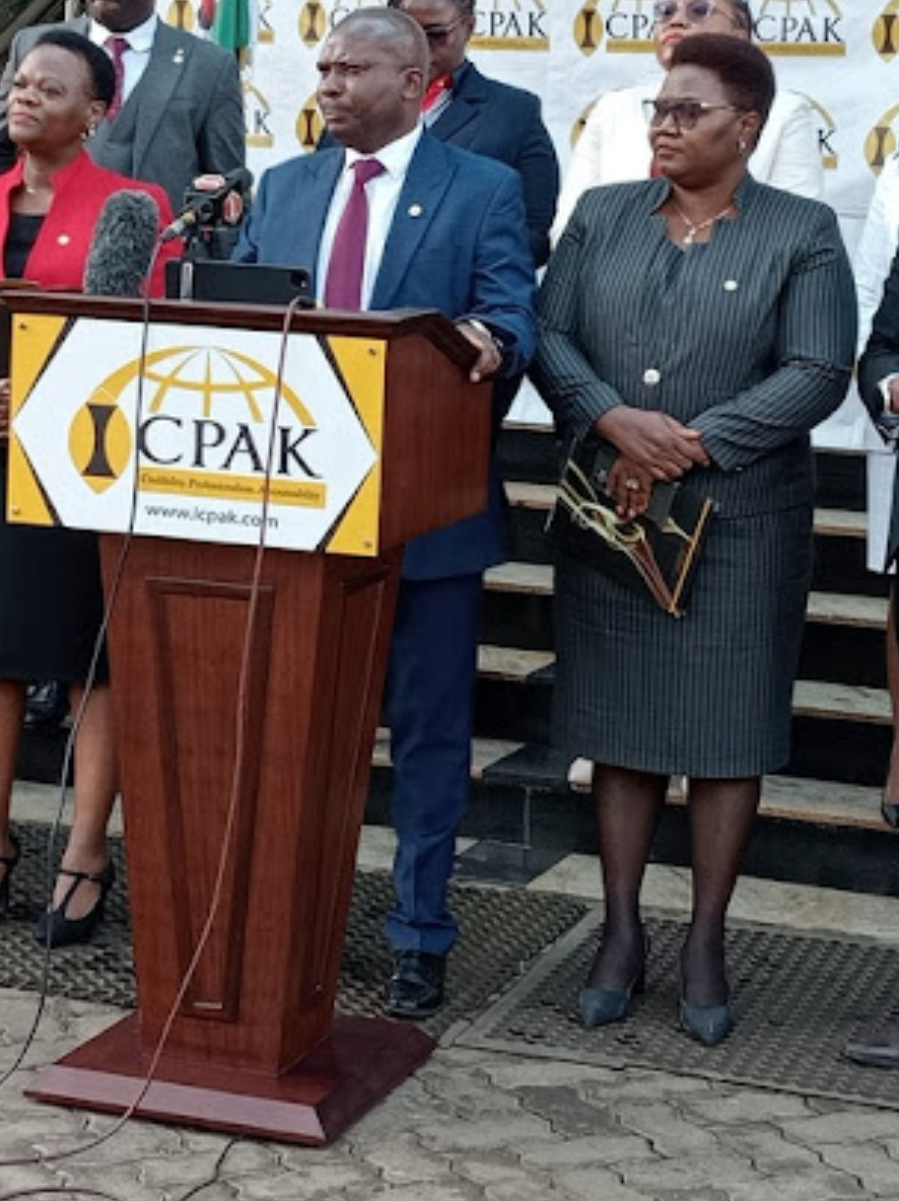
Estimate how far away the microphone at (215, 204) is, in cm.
442.2
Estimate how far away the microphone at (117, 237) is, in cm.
449.6
